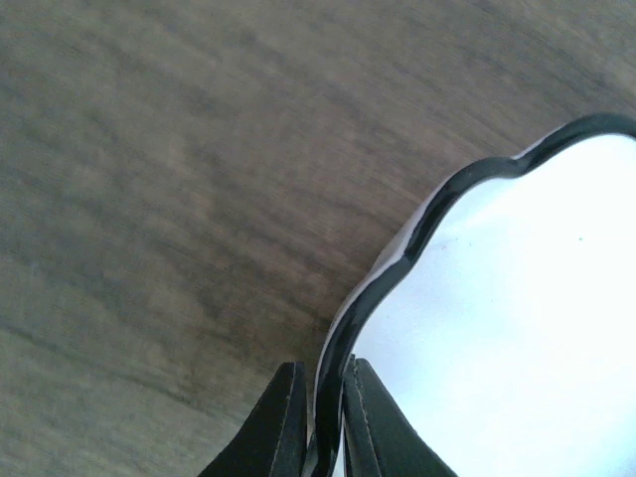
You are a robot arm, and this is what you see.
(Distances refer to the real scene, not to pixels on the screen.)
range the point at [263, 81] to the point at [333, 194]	3.7 centimeters
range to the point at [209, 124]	10.4 centimeters
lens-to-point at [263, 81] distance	10.8 centimeters
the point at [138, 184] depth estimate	10.0 centimeters
